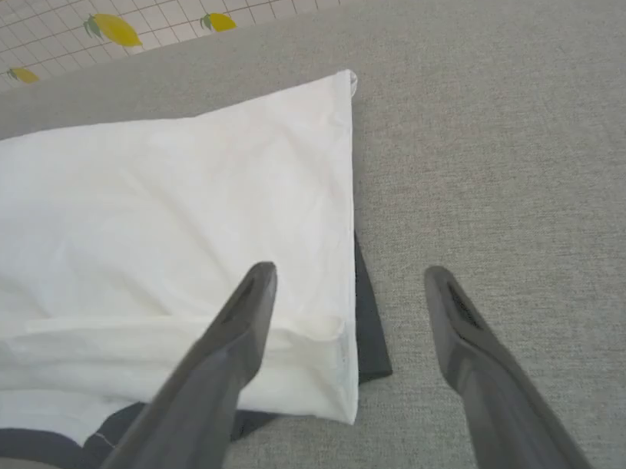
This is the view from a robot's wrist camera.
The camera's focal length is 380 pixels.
Q1. Checking: how far is the garment located at [113, 218] from my camera right now?
A1. The camera is 0.221 meters from the garment located at [113, 218].

Q2. Who's farther from the camera here, the spot at pixel [494, 311] or the spot at pixel [57, 96]?
A2. The spot at pixel [57, 96], by depth.

Q3. How far into the scene is the spot at pixel [140, 23], counting from the camera?
A3. It's about 0.890 meters away.

